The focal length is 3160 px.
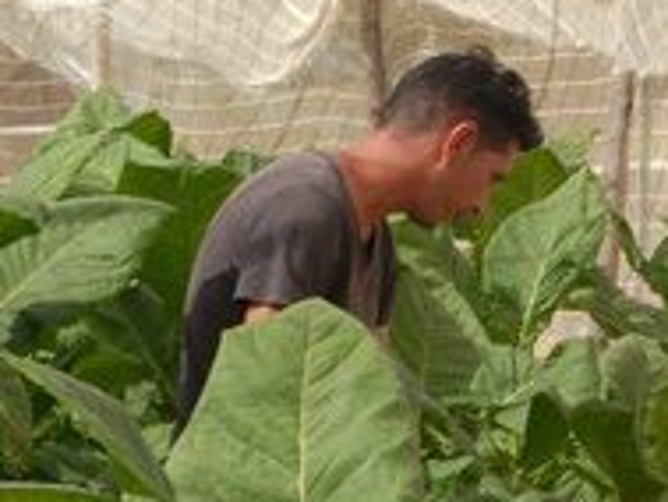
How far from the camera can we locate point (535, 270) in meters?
5.49

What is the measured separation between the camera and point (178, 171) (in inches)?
178

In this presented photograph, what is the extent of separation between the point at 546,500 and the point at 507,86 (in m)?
0.57

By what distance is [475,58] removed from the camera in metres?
4.12

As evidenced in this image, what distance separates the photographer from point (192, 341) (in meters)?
3.72

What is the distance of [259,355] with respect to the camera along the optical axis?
2.03 m

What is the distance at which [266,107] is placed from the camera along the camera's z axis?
15032 mm

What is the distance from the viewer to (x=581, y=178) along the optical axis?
555 cm

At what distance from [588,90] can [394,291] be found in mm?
8226

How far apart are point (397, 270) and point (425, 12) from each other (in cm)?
958

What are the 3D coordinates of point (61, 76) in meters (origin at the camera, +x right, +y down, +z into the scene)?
(-1.42, -0.92, 17.05)

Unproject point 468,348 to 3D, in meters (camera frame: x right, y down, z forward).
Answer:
(0.20, 0.14, 4.65)

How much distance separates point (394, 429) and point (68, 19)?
1459 centimetres

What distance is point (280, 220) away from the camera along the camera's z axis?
147 inches

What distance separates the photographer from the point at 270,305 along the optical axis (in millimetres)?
3639

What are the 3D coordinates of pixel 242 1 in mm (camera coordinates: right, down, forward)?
(-425, -1170, 15068)
